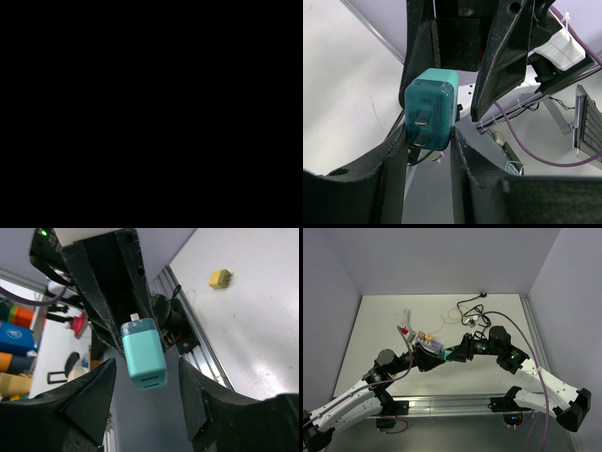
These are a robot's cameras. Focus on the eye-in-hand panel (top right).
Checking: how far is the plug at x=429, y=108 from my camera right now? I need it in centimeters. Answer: 12.6
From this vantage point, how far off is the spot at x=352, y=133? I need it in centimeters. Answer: 44.3
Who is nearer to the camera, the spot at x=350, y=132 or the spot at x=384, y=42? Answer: spot at x=350, y=132
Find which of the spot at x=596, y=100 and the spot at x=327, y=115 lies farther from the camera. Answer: spot at x=596, y=100
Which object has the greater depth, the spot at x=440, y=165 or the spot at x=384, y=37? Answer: spot at x=384, y=37
